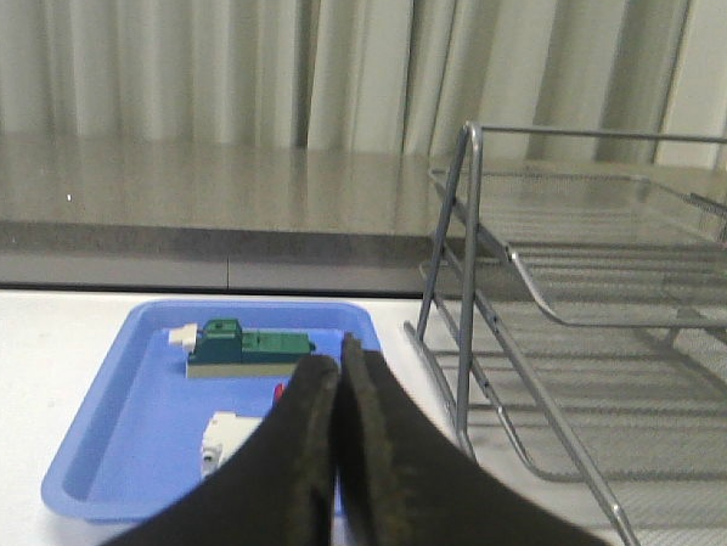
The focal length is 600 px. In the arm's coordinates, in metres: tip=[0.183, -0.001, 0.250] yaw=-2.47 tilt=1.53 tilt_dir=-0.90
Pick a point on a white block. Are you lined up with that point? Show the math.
White block: pixel (226, 438)
Where the gripper would land if it went straight down: below the image
Gap right in the image ≈ -0.059 m
Gap up in the image ≈ 0.262 m
Image right, in the arm's axes = (cos(yaw), sin(yaw)) = (cos(-2.47), sin(-2.47)) = (-0.783, -0.622)
Image up, in the arm's axes = (-sin(yaw), cos(yaw)) = (0.622, -0.783)
Move = gap right × image right + gap up × image up = -0.059 × (-0.783, -0.622) + 0.262 × (0.622, -0.783) = (0.209, -0.168) m
Target = tip + move = (0.183, -0.001) + (0.209, -0.168) = (0.392, -0.169) m
Length of the move = √(0.209² + (-0.168)²) = 0.268 m
Lined up (within 0.02 m)? 0.268 ≥ 0.02, so no
